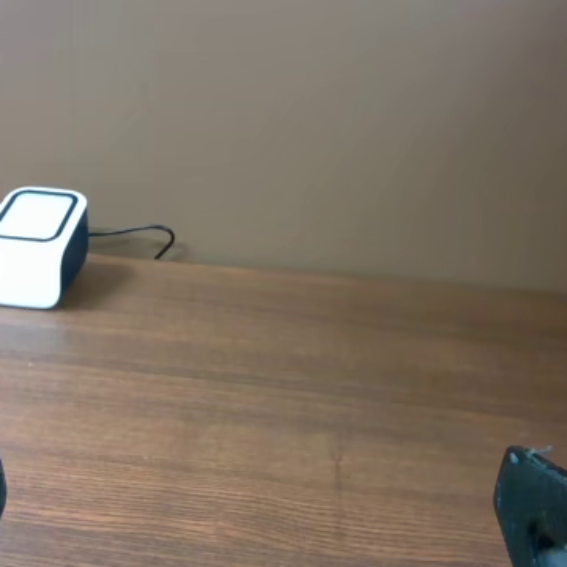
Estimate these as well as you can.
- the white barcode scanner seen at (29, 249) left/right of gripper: left
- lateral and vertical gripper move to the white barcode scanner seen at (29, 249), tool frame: left 21.4 cm, then down 10.3 cm
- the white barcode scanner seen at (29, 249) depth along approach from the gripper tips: 38.2 cm
